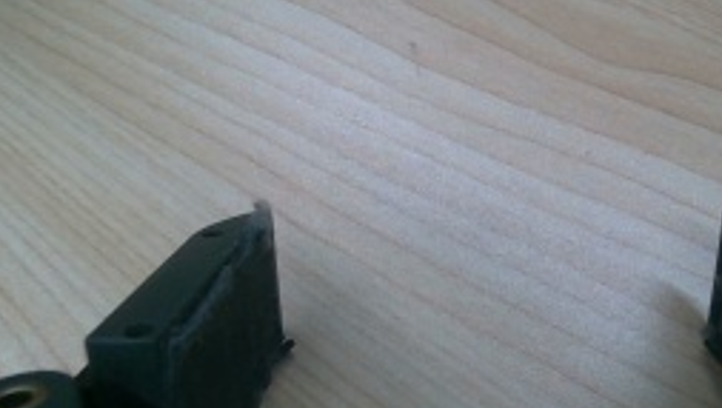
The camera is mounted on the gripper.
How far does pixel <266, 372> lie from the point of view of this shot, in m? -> 0.097 m
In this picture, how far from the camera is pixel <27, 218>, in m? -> 0.124 m
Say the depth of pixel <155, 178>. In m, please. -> 0.126 m
